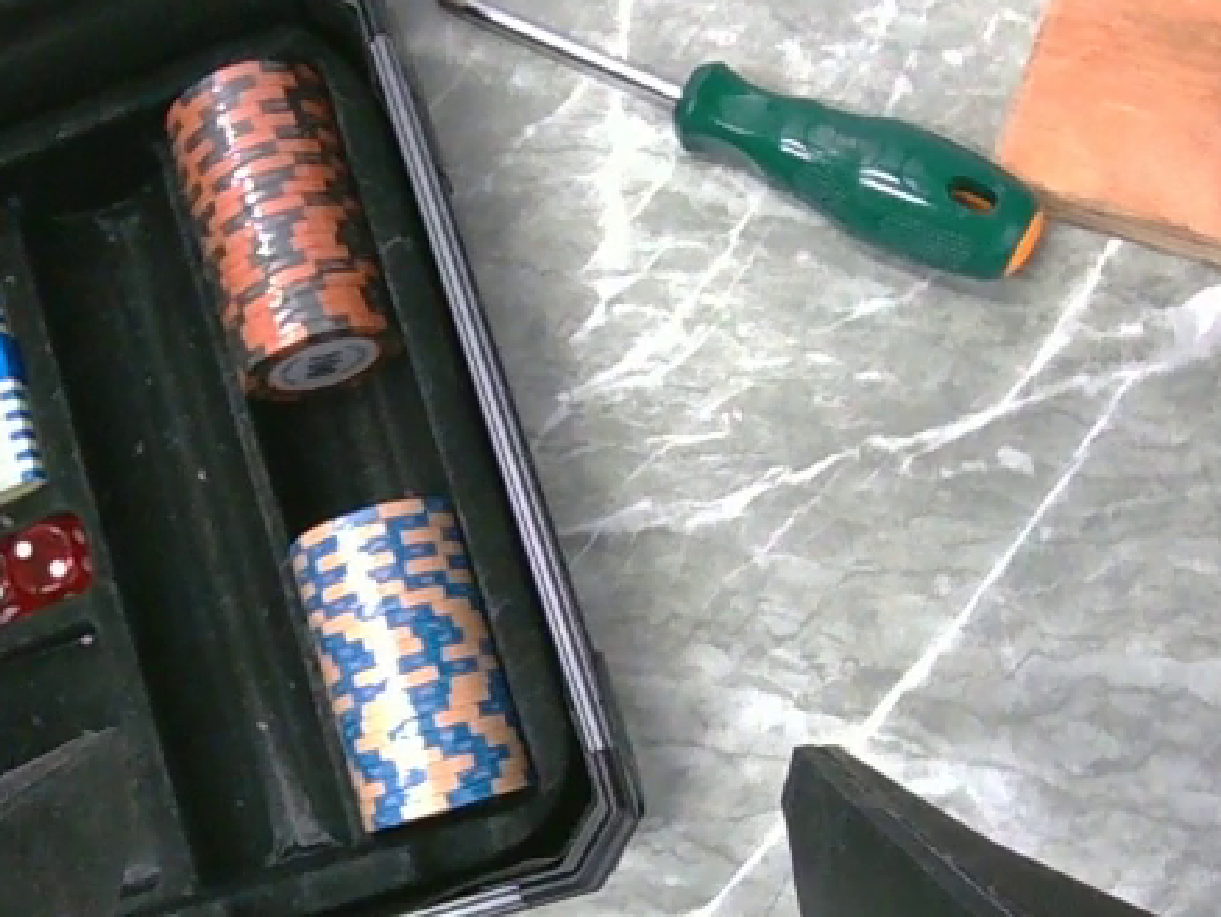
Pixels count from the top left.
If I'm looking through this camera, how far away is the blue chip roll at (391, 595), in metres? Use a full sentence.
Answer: From the lens, the blue chip roll at (391, 595) is about 0.258 m away.
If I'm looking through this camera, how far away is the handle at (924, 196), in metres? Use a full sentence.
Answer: From the lens, the handle at (924, 196) is about 0.267 m away.
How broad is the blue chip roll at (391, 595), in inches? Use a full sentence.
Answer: The blue chip roll at (391, 595) is roughly 1.4 in across.
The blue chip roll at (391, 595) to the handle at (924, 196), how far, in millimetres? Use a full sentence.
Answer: The 3D distance between the blue chip roll at (391, 595) and the handle at (924, 196) comes to 147 mm.
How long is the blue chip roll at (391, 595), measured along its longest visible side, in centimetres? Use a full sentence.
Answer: The real-world length of the blue chip roll at (391, 595) comes to approximately 6.7 cm.
